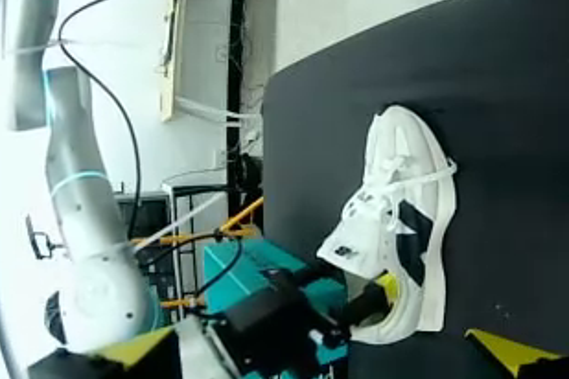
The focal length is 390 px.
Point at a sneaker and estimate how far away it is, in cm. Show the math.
Position in the image: (394, 219)
Endpoints: (374, 343), (399, 107)
Apparent span = √((399 − 374)² + (343 − 107)²) = 237 px
Physical span ≈ 27.5 cm
Distance = focal length × physical span ÷ apparent span = 390 × 27.5 ÷ 237 = 45.3 cm
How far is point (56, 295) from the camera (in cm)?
218.4
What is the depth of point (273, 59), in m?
2.75
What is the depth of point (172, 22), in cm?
260.6
